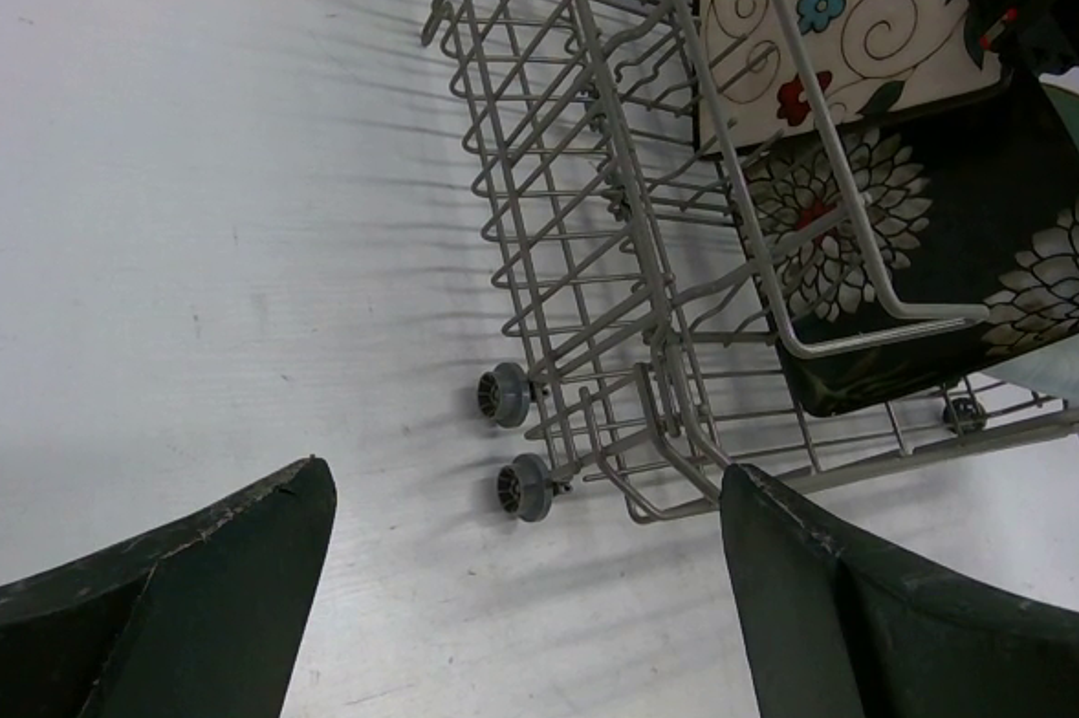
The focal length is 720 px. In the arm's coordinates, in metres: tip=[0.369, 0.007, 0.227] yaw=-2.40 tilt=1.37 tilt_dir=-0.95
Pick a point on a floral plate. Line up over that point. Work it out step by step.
Floral plate: at (988, 215)
Spot straight below the gripper: (288, 617)
Offset right in the image ≈ 0.334 m
Offset up in the image ≈ 0.238 m
Image right, in the arm's axes = (cos(yaw), sin(yaw)) = (cos(-2.40), sin(-2.40)) = (-0.737, -0.675)
Image up, in the arm's axes = (-sin(yaw), cos(yaw)) = (0.675, -0.737)
Move = offset right * image right + offset up * image up = 0.334 * (-0.737, -0.675) + 0.238 * (0.675, -0.737) = (-0.086, -0.401) m
Target = tip + move = (0.369, 0.007) + (-0.086, -0.401) = (0.283, -0.394) m
Distance to move = sqrt((-0.086)^2 + (-0.401)^2) = 0.410 m
Lined up already (within 0.02 m)? 0.410 >= 0.02, so no
